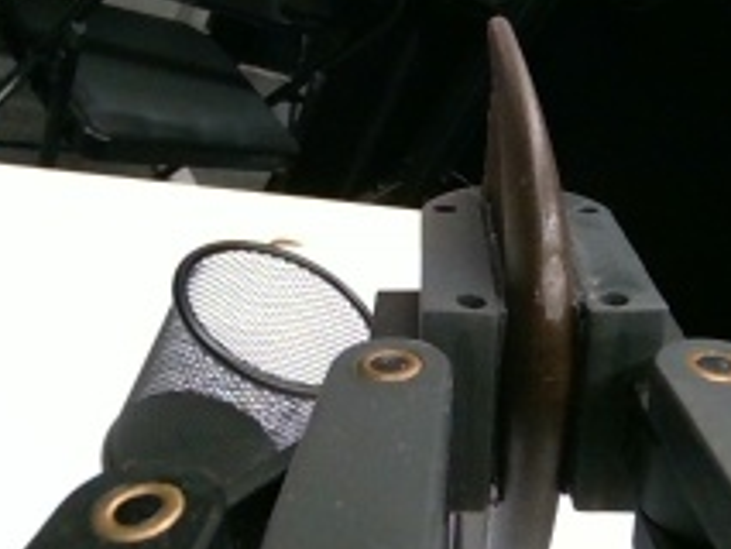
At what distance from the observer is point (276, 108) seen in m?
1.38

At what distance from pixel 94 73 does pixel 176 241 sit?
0.71 metres

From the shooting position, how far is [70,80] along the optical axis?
102.5cm

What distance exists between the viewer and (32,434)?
0.33 meters

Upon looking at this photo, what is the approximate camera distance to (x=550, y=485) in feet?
0.29

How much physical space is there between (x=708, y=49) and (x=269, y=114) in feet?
2.54

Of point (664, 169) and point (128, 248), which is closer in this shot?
point (128, 248)

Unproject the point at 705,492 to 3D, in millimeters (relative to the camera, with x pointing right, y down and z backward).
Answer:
(29, 19, -61)

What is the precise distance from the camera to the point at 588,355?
0.08 m

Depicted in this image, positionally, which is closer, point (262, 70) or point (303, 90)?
point (303, 90)

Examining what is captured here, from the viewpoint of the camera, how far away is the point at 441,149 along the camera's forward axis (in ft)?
5.12

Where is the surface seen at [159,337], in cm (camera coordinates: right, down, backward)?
(-7.8, 2.4, -30.1)

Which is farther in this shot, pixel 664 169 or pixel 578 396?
pixel 664 169

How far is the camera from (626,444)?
0.273ft

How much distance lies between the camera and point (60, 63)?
101.2 cm

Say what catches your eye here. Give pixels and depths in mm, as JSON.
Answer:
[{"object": "brush", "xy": [523, 341], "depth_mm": 84}]

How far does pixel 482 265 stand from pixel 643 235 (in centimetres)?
133.7

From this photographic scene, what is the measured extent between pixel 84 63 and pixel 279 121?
31.7 centimetres
